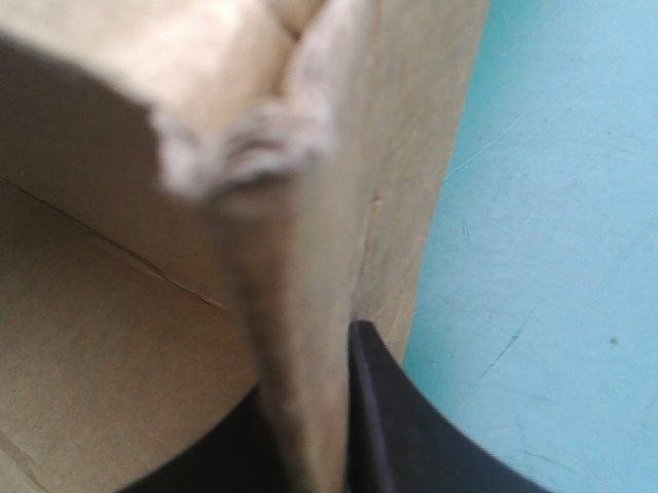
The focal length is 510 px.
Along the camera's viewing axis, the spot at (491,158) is 0.260 m out.
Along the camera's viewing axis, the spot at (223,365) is 0.211 m out.
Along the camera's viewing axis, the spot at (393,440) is 0.072 m out.
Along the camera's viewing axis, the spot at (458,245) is 0.240 m out.
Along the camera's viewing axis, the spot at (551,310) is 0.217 m out.
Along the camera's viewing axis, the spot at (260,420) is 0.077 m out.
